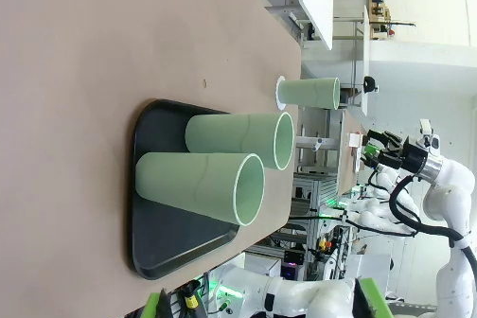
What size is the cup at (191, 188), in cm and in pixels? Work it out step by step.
Real size: about 17.0 cm
Edge pixels: (135, 188), (263, 189)
Size in pixels = sqrt((263 - 135)^2 + (189 - 188)^2) = 128 px
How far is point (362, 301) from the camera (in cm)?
12.1
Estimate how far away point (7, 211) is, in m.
0.27
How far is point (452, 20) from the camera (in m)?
3.55
